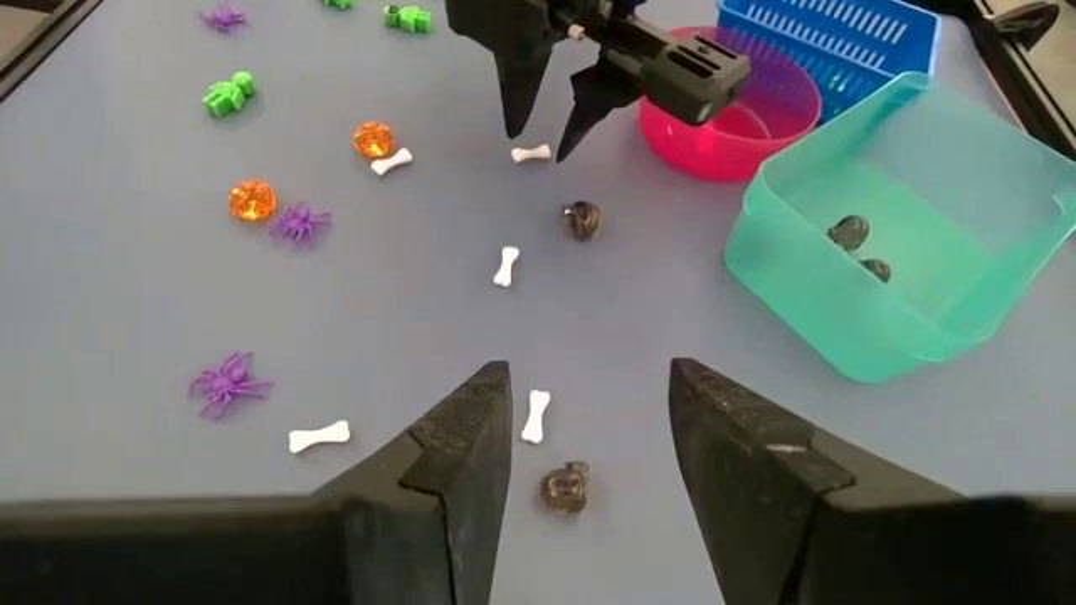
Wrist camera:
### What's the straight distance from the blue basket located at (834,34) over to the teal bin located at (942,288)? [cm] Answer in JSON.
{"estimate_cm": 23.9}

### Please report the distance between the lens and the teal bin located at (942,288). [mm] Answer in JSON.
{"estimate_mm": 335}

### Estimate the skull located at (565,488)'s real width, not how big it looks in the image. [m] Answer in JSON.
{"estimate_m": 0.020}

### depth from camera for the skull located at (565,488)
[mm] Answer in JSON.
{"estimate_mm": 229}

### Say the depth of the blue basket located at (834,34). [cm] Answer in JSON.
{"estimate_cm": 44.4}

